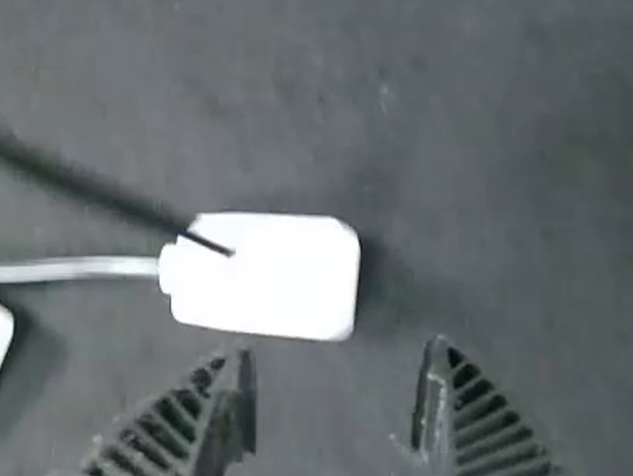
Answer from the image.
Find the depth of the white block at pixel column 264, row 278. Reply in plain English.
From the viewpoint of this photo, the white block at pixel column 264, row 278 is 19.6 centimetres away.
Find the depth of the spot at column 29, row 297. Reply in plain English.
From the viewpoint of this photo, the spot at column 29, row 297 is 23.8 centimetres away.
Find the depth of the spot at column 474, row 12. Reply in plain English.
From the viewpoint of this photo, the spot at column 474, row 12 is 20.8 centimetres away.
Find the depth of the spot at column 500, row 360. Reply in plain English.
From the viewpoint of this photo, the spot at column 500, row 360 is 19.6 centimetres away.
Find the depth of the spot at column 574, row 167. Reply in plain English.
From the viewpoint of this photo, the spot at column 574, row 167 is 19.6 centimetres away.
Find the depth of the spot at column 582, row 288. Reply in plain English.
From the viewpoint of this photo, the spot at column 582, row 288 is 19.3 centimetres away.
